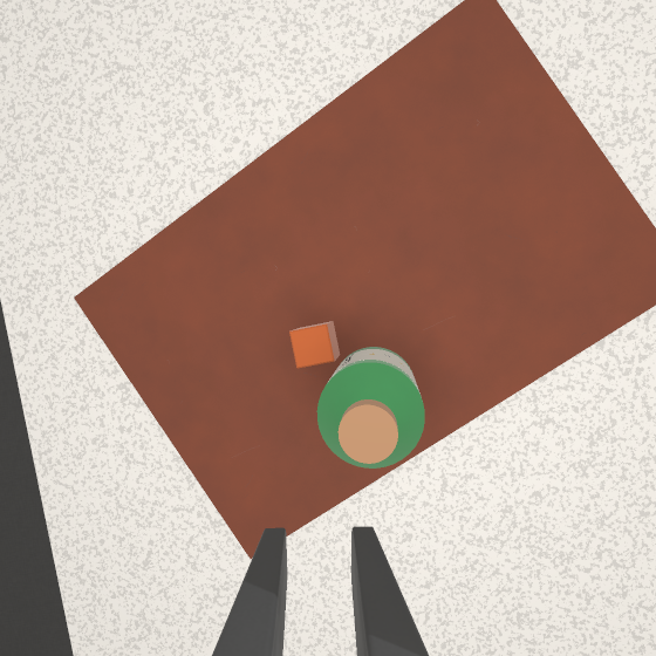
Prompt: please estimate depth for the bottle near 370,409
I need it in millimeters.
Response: 244 millimeters

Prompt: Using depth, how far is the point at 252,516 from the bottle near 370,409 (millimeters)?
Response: 199 millimeters

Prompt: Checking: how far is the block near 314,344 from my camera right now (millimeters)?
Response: 333 millimeters

